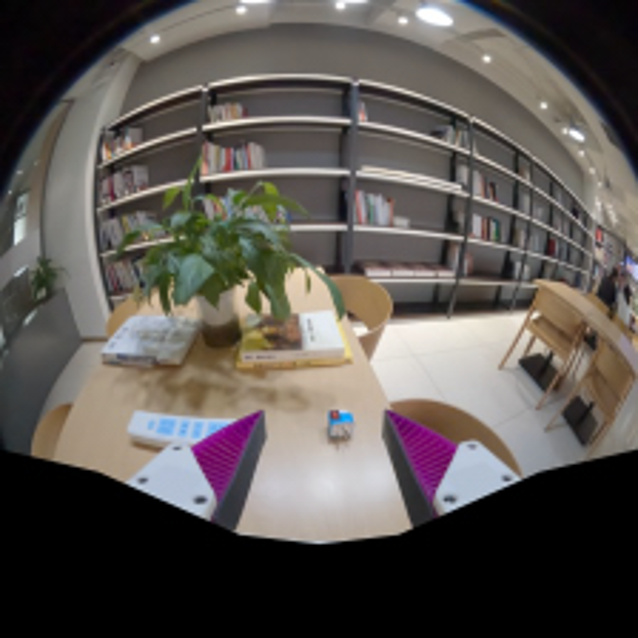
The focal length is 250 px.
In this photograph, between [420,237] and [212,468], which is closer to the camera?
[212,468]

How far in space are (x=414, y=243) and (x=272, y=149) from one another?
1.51 metres

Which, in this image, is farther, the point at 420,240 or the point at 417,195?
the point at 420,240

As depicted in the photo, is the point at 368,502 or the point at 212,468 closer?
the point at 212,468

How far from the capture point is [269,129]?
1468mm

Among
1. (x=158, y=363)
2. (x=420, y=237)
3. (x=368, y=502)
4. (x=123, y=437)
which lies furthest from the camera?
(x=420, y=237)

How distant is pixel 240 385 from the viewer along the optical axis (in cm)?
43.9

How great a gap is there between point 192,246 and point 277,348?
0.26m

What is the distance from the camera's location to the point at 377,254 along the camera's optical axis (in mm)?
2157

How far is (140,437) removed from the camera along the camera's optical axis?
0.907ft

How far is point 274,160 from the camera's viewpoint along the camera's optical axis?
1654mm

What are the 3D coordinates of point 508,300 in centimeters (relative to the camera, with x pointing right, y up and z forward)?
(250.3, 23.6, 258.9)

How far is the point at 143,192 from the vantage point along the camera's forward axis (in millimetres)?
1323

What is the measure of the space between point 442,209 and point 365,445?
2343 millimetres

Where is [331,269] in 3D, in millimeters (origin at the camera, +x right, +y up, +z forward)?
(103, 416, 2085)

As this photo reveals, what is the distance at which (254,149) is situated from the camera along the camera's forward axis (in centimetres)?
143.9

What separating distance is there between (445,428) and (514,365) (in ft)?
5.80

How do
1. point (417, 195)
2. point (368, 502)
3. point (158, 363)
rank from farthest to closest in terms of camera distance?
point (417, 195), point (158, 363), point (368, 502)

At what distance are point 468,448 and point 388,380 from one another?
149.3 cm

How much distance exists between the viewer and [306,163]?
1.70 meters

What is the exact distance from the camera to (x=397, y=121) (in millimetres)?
1540

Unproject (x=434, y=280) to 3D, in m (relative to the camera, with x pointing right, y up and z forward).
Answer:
(1.000, 0.329, 1.999)

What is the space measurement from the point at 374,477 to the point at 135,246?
2.12 meters
